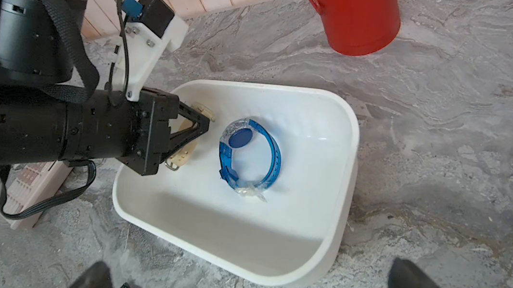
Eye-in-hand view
is the blue watch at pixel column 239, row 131 more right than the gripper fingers
Return a boolean.
False
Tool tip moves 100 millimetres along its heading. Still short of the blue watch afterwards? Return a boolean.
True
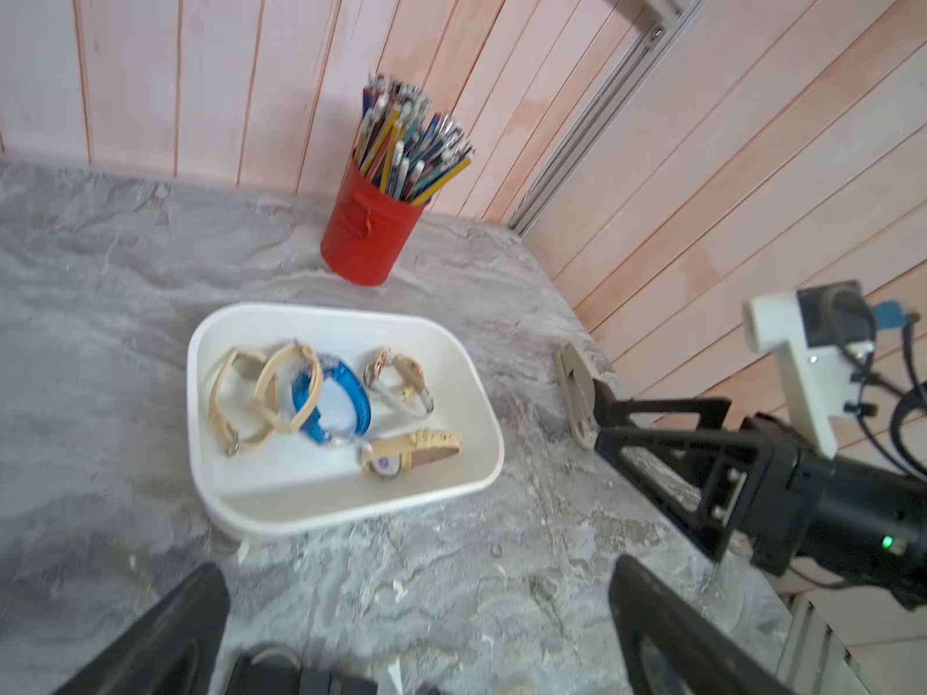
is the beige-strapped watch at pixel column 390, row 454 more right than the gripper fingers
Return a boolean.
False
Tool tip moves 400 millimetres along its heading. Still short of the beige-strapped watch at pixel column 390, row 454 afterwards? Return a boolean.
False
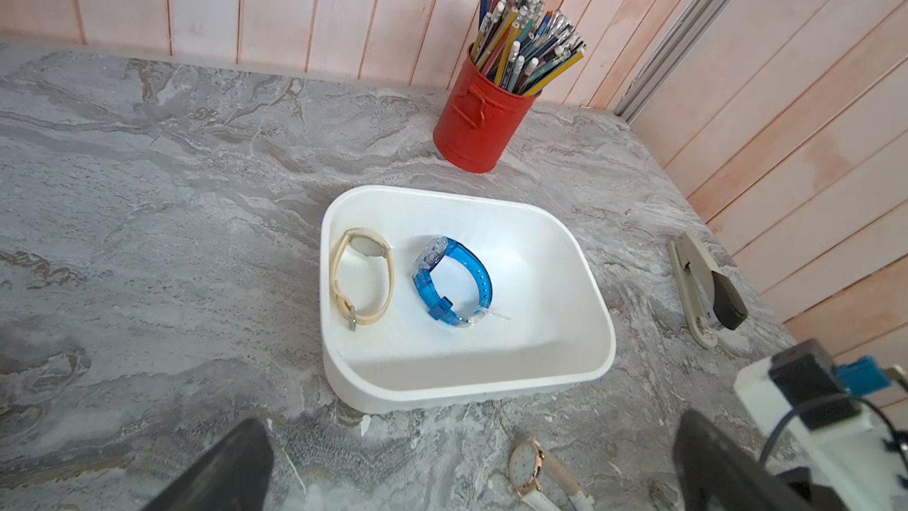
is the blue watch at pixel column 442, row 247 more right than the gripper fingers
Return a boolean.
False
Tool tip moves 600 millimetres along its heading. Still short of the beige watch at pixel column 365, row 240 afterwards? Return a boolean.
False
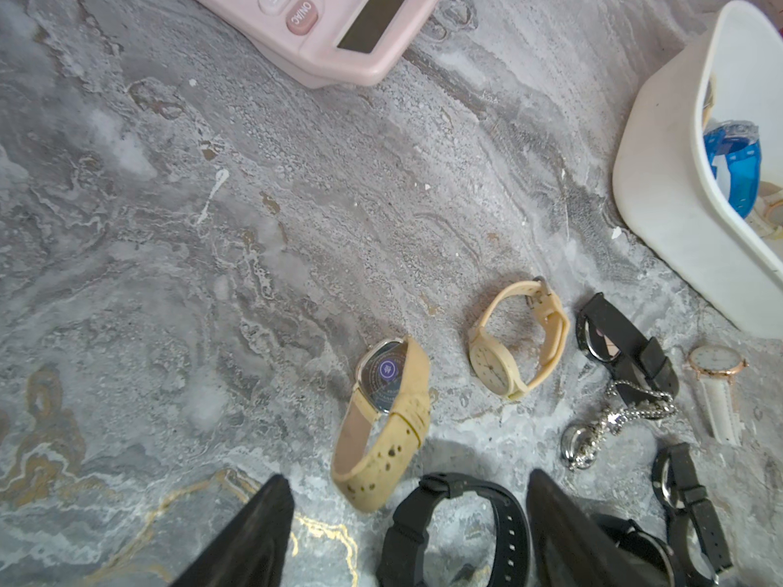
is the tan watch at pixel column 490, row 357 more right than the gripper fingers
Return a boolean.
True
Tool tip moves 40 millimetres along its heading. Still short of the tan watch at pixel column 490, row 357 afterwards? Return a boolean.
True
